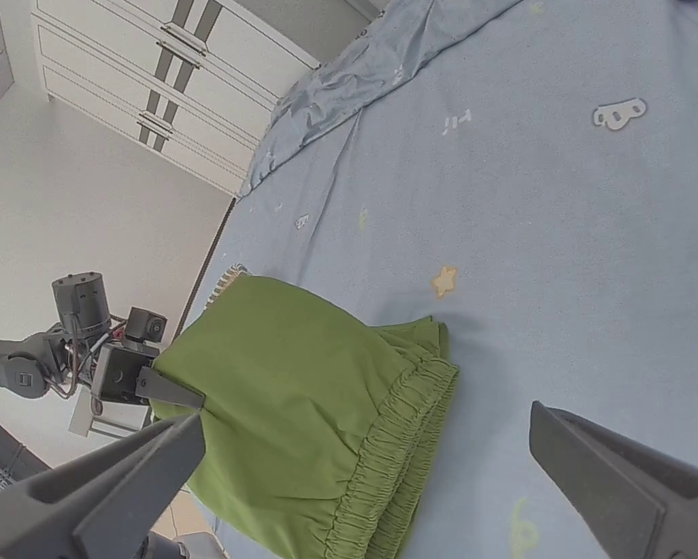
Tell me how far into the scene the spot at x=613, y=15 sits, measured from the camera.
27.2 centimeters
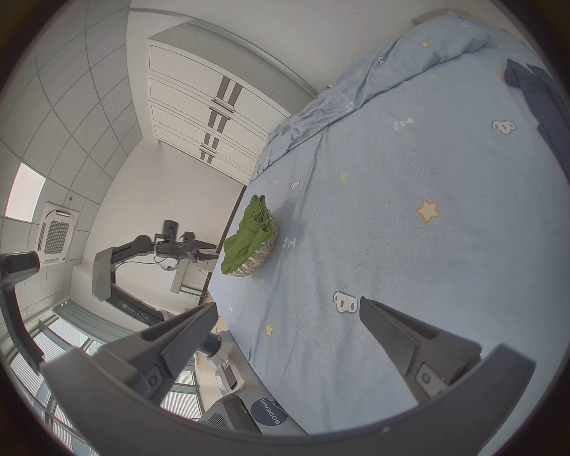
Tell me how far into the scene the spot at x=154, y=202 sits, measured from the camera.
262.5 centimeters
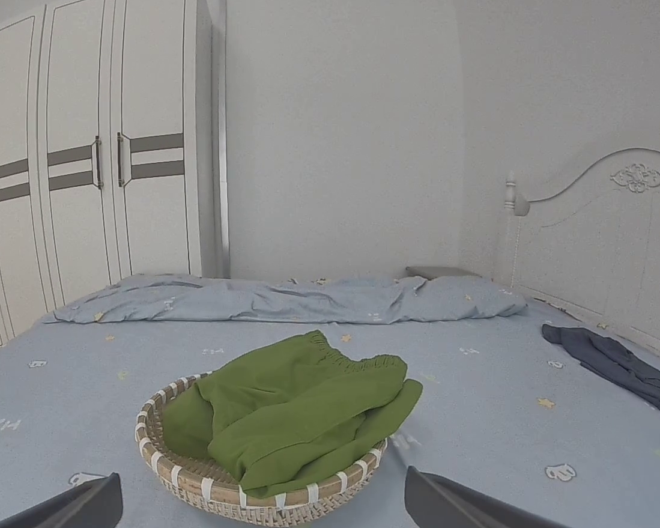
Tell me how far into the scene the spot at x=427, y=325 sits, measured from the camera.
90.6 centimeters
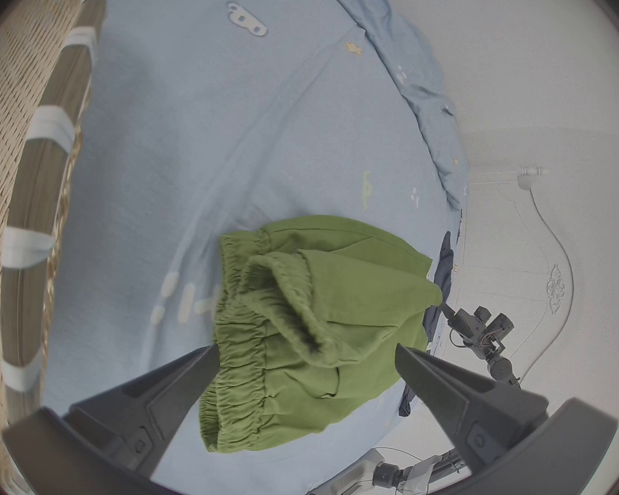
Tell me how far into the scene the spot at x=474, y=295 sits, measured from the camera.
74.8 centimeters
